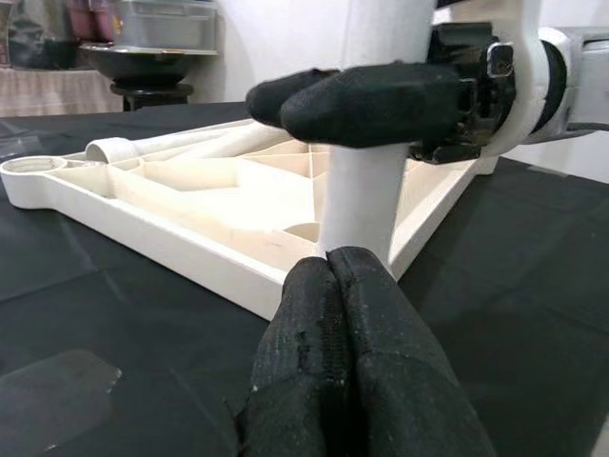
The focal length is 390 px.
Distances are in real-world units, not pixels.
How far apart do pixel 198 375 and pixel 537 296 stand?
0.249m

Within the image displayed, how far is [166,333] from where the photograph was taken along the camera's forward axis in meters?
0.218

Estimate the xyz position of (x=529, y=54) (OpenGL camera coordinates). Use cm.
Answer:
(9.6, 7.5, -16.9)

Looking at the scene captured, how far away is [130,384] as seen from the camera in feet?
0.612

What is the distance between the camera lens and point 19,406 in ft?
0.570

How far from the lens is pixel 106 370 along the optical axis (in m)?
0.192

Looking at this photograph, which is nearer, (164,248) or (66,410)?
(66,410)

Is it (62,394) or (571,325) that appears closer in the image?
(62,394)

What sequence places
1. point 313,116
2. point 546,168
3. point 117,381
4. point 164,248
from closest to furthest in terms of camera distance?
1. point 313,116
2. point 117,381
3. point 164,248
4. point 546,168

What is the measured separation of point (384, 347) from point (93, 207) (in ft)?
0.979

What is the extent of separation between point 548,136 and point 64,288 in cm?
30.1

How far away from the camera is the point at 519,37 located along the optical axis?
168 millimetres

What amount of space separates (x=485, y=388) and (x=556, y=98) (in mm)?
154

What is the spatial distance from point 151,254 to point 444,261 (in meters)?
0.232

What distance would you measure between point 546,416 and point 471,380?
0.038 meters

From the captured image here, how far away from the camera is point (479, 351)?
235 millimetres

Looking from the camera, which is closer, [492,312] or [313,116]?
[313,116]

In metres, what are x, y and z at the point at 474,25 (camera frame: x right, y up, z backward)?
(0.070, 0.084, -0.163)

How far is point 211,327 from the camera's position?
220 millimetres

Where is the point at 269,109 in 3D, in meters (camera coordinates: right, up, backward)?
(-0.019, 0.057, -0.190)

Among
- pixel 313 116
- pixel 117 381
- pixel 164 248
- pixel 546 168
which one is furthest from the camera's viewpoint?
pixel 546 168

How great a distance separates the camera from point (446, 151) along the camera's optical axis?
0.177 m

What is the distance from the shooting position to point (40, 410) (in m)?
0.171
